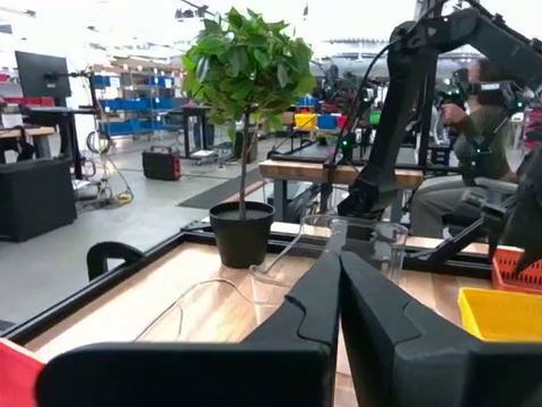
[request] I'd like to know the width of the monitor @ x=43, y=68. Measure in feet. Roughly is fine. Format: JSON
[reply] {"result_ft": 2}
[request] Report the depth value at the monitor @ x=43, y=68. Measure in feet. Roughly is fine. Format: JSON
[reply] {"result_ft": 13}
